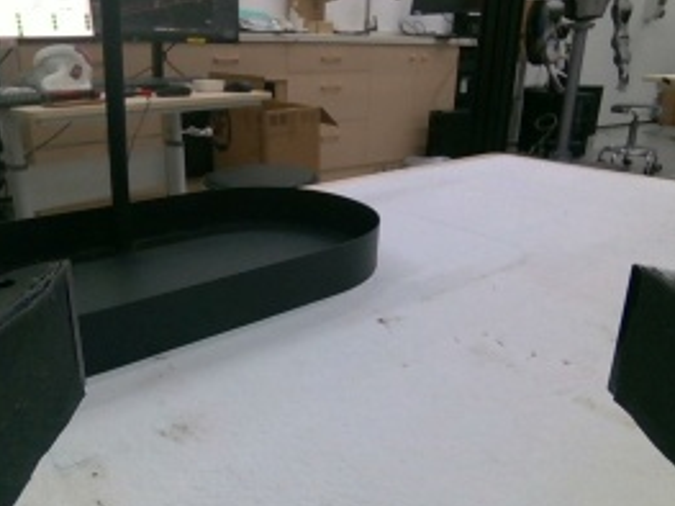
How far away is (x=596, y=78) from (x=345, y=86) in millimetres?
2052

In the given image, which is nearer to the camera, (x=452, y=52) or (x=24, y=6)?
(x=24, y=6)

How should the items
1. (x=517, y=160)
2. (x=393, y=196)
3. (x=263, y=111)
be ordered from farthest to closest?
(x=263, y=111) > (x=517, y=160) > (x=393, y=196)

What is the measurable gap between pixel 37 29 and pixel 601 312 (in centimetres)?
169.5

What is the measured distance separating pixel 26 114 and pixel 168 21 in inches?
29.86

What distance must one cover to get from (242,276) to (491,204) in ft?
1.053

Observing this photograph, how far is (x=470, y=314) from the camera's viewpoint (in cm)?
31.1

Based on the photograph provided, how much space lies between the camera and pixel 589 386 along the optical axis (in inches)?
9.78

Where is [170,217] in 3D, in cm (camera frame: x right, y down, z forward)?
(-12.4, -2.7, 40.5)

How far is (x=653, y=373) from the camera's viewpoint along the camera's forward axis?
8.9cm

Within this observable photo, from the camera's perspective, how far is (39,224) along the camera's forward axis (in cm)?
34.6

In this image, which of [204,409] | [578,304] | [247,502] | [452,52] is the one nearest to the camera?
[247,502]

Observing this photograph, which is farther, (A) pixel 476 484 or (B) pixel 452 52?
(B) pixel 452 52

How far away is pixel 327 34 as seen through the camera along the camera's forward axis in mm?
2889

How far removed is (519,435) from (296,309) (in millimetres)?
134

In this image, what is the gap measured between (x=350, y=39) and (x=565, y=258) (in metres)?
2.790

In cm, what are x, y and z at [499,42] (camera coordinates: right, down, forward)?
(40.6, -53.5, 145.1)

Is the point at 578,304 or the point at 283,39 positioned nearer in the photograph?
the point at 578,304

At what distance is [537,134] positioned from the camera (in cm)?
362.9

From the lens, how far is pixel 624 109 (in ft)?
12.168

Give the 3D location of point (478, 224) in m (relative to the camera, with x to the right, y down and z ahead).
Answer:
(0.114, -0.023, 0.470)

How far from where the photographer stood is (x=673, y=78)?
1.842m

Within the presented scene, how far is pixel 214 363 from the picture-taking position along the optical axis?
0.825 ft
